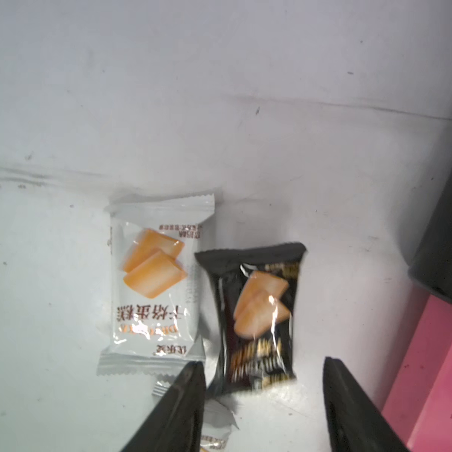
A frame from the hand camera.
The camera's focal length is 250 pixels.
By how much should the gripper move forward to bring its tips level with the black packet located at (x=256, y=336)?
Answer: 18 millimetres.
